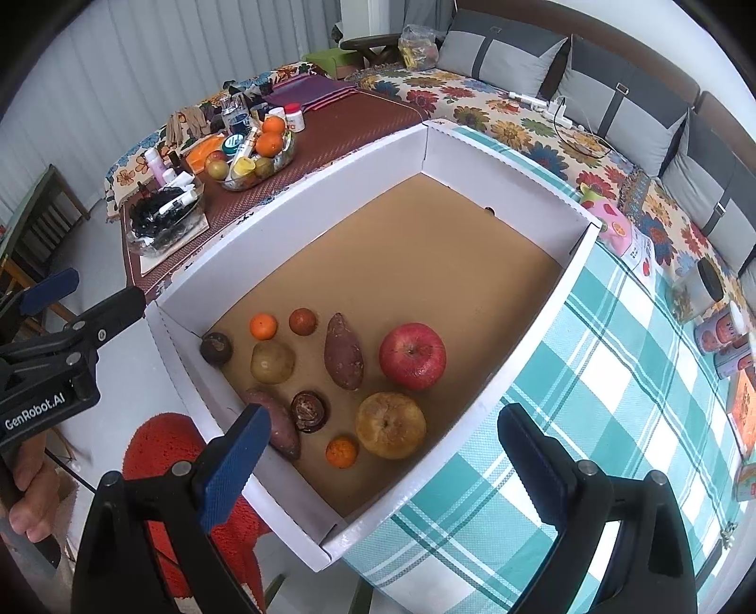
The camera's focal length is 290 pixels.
If someone behind the camera can't find the big russet fruit at <390, 424>, should I say check to the right or left of the dark round fruit at <215, 347>?
right
If a pointer landed on the upright sweet potato when it was meant for the dark round fruit at <215, 347>, which direction would correct it, left or right?
left
If the photo were rotated 180 degrees, which side of the big russet fruit at <390, 424> would the yellow-brown pear be on, right or left?
right
If the image were rotated 90 degrees clockwise, would the red apple be below or above the yellow-brown pear?
below
